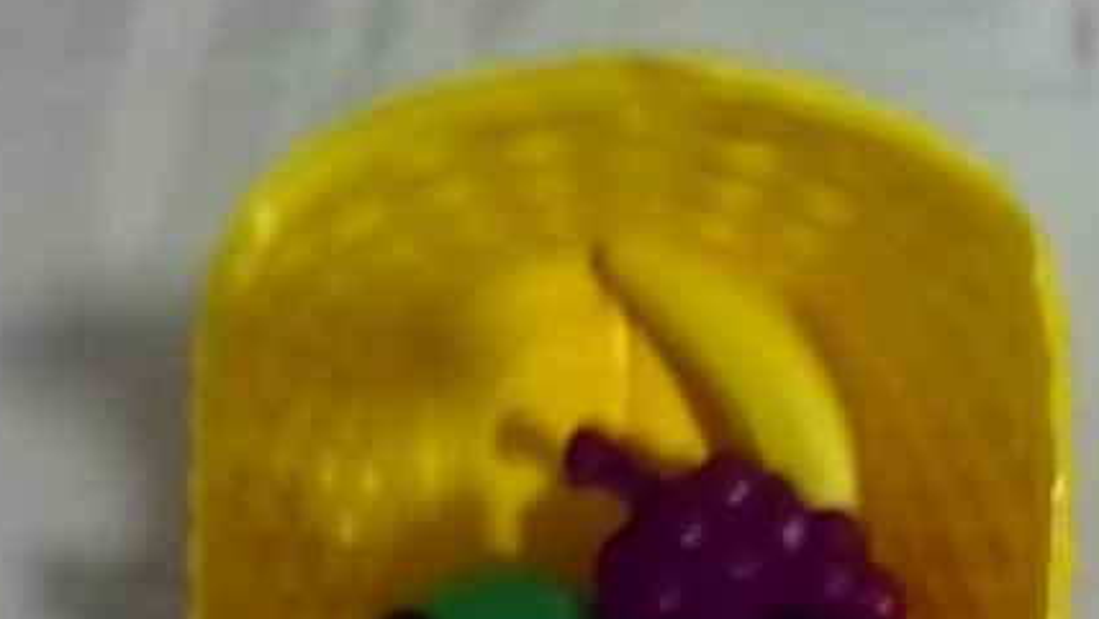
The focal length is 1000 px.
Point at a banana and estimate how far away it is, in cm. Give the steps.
Pixel: (717, 327)
Edge pixels: (643, 240), (857, 485)
Apparent size = √((857 - 643)² + (485 - 240)²) = 325 px
True size ≈ 9.6 cm
Distance = focal length × true size / apparent size = 1000 × 9.6 / 325 = 29.5 cm
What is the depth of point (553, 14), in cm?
32.3
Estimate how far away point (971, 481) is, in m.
0.228
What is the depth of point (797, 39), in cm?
31.5
